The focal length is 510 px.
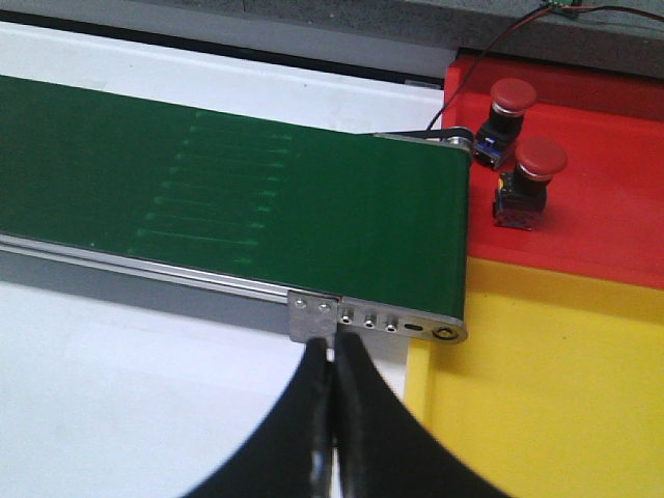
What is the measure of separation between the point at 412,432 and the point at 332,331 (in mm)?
280

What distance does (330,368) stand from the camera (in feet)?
0.317

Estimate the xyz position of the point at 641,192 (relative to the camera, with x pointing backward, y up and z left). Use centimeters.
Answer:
(-47.5, 4.1, -28.9)

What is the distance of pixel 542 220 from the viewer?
45.1cm

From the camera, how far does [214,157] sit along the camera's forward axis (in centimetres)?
38.6

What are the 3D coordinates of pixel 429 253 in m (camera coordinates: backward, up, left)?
(-0.341, -0.011, -0.067)

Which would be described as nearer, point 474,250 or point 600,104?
point 474,250

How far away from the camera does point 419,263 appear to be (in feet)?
1.104

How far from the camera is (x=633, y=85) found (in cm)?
51.0

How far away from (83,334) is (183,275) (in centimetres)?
10.5

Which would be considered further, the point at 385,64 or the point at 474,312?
the point at 385,64

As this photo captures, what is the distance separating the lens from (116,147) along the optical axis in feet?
1.273

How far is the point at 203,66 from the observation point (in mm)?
562

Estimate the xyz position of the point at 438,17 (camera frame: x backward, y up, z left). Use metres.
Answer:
(-0.486, 0.208, -0.104)

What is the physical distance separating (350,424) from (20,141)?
401mm

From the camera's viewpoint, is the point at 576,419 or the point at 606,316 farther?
the point at 606,316

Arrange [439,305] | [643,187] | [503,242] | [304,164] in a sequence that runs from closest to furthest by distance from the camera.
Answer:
1. [439,305]
2. [304,164]
3. [503,242]
4. [643,187]

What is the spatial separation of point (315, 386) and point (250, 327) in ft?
0.994

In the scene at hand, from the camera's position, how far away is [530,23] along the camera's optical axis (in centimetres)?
47.3

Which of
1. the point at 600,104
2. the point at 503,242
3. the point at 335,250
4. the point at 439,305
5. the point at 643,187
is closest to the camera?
the point at 439,305

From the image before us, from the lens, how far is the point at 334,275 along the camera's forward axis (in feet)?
1.079

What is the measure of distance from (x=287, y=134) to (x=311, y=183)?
5.4cm

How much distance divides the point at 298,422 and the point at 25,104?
43.4cm
